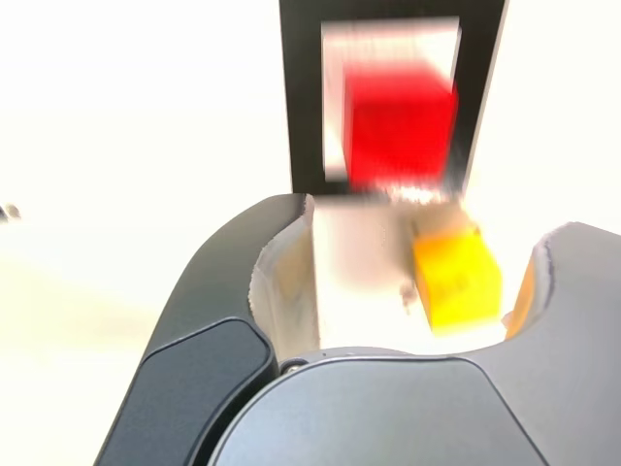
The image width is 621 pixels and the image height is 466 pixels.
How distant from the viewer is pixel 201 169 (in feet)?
0.633

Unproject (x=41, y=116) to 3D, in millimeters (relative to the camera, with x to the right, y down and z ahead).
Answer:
(-127, -56, 179)

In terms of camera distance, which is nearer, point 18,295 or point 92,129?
point 92,129

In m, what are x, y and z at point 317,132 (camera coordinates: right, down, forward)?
(0.005, -0.048, 0.181)

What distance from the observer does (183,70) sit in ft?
0.541

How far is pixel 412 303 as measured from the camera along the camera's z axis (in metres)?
0.245

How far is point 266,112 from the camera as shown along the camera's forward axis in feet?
0.574

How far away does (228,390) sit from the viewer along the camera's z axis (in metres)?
0.062

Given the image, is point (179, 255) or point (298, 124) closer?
point (298, 124)

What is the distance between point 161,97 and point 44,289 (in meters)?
0.163

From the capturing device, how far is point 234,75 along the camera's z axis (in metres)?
0.166

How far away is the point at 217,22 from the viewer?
0.504 feet

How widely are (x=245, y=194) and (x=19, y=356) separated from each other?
23.8 cm

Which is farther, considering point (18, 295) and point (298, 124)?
point (18, 295)

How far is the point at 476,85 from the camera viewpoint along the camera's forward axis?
6.54 inches

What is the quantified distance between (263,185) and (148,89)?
0.069 meters

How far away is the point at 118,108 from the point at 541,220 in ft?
0.737

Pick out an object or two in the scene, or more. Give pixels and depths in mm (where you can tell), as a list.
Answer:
- yellow cube (456, 277)
- red cube (399, 122): 156 mm
